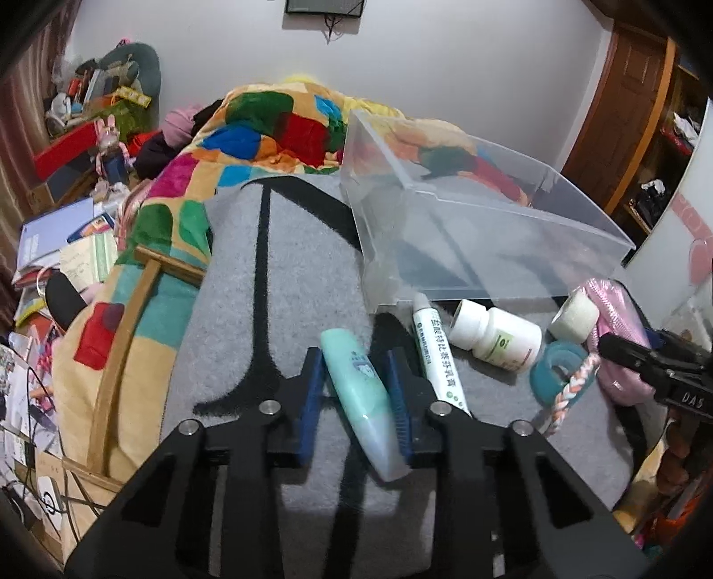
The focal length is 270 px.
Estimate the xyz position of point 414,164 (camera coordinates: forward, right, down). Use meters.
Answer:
(0.248, 0.057, -0.122)

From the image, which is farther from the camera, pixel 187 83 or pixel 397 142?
pixel 187 83

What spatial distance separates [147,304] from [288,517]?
0.275 m

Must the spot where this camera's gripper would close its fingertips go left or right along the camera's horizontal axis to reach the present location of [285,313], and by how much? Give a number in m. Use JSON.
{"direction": "left", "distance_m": 0.038}

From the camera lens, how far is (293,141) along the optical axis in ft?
1.857

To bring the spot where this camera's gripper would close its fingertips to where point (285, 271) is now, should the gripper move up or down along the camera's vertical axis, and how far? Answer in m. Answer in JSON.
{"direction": "up", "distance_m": 0.045}

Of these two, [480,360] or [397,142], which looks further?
[397,142]

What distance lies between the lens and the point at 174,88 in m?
1.007

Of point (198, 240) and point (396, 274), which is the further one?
point (198, 240)

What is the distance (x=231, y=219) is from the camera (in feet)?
0.656

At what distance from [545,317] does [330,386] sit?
16.6cm

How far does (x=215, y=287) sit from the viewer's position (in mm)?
147

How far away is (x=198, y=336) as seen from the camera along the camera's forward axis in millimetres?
125

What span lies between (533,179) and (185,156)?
1.933 ft

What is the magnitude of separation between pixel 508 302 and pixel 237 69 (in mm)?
1711

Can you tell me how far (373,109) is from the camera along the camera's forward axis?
703mm

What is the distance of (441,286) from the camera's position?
15.2 centimetres

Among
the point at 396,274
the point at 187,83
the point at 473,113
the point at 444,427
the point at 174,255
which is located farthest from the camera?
the point at 473,113

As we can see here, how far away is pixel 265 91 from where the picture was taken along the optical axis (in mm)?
526

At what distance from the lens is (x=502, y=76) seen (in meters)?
1.227

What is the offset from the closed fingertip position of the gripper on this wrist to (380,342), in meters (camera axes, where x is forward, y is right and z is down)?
(0.009, 0.013, -0.007)

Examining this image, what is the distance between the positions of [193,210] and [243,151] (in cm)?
20.5

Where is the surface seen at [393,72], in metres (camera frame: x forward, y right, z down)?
(1.239, 0.219, -1.277)

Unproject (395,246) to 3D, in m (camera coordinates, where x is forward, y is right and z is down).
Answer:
(0.120, 0.017, -0.019)

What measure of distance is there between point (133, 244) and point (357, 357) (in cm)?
40.8

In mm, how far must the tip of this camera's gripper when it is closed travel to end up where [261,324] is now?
51

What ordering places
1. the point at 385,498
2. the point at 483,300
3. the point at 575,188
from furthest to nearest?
the point at 575,188 → the point at 483,300 → the point at 385,498
